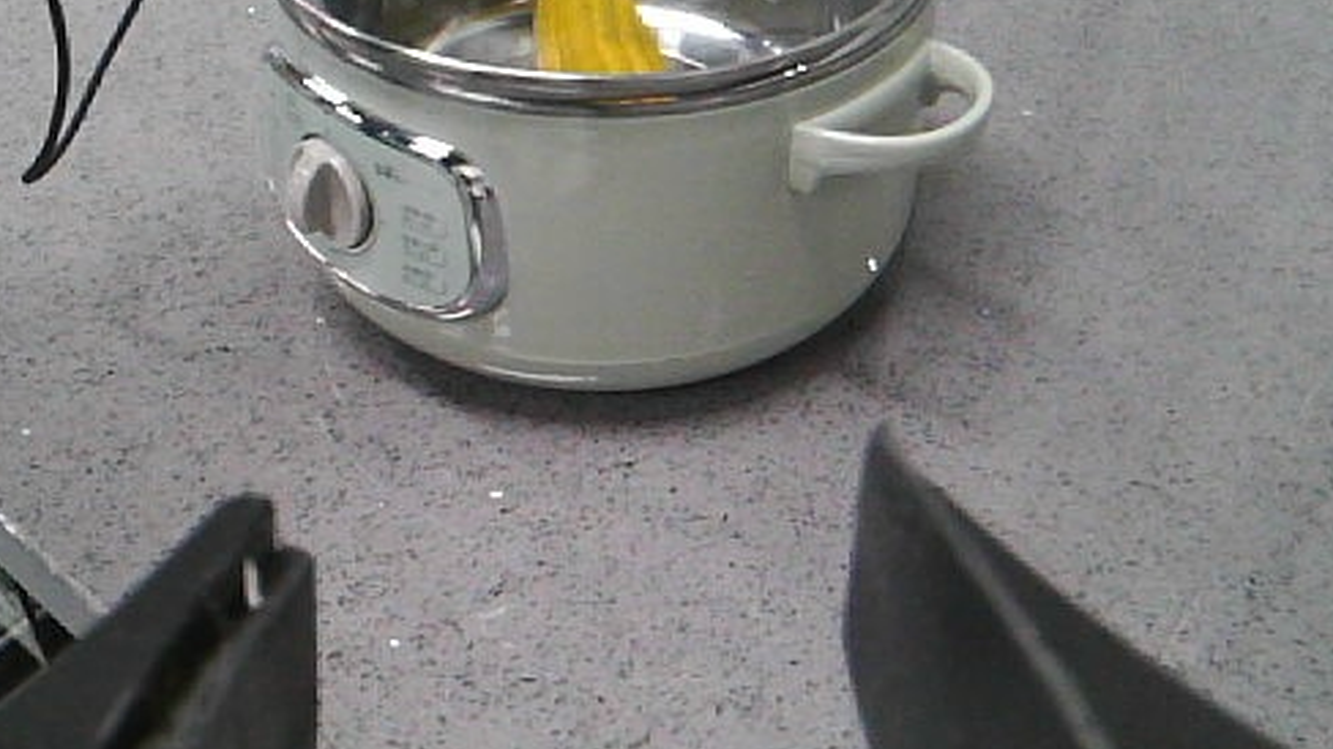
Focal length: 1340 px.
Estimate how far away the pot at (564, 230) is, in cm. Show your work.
Real size ≈ 23.1 cm
Opposite edges: (273, 102), (988, 75)
Size in the image = √((988 − 273)² + (102 − 75)²) = 716 px
Distance = focal length × real size / size in the image = 1340 × 23.1 / 716 = 43.2 cm
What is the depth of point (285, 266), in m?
0.55
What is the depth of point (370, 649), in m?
0.40
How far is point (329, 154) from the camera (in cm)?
43.3
